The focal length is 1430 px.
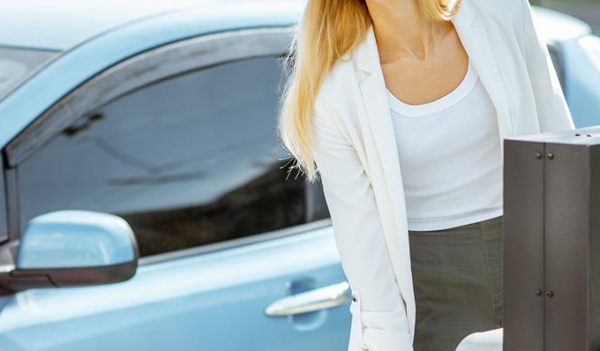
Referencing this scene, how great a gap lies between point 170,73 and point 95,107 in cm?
24

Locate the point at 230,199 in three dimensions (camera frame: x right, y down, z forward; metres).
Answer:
(-0.16, 0.06, 3.35)

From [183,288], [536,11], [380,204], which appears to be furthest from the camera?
[536,11]

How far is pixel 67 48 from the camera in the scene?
318 cm

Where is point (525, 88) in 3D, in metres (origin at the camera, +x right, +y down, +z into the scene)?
(0.42, -0.16, 2.69)

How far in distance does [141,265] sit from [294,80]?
66 cm

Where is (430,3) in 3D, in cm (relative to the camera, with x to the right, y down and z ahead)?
(24, -32, 267)

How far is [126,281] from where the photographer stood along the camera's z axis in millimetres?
3015

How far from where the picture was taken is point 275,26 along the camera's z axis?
3599mm

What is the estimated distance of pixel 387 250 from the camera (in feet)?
8.65

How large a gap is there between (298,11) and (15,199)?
1039mm

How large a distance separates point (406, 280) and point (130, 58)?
954mm

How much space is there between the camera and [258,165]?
3.44 m

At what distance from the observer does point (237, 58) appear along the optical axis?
3.48 m

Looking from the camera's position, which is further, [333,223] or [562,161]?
[333,223]

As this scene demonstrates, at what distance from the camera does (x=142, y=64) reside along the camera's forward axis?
10.7ft

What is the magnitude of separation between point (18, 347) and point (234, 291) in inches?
21.5

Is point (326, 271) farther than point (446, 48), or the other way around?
point (326, 271)

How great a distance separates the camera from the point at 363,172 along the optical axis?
8.69ft

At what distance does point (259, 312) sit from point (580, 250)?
4.00ft

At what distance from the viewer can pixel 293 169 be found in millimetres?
3544

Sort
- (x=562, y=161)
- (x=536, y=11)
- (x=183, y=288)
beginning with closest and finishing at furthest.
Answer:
(x=562, y=161) → (x=183, y=288) → (x=536, y=11)

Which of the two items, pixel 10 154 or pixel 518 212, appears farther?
pixel 10 154
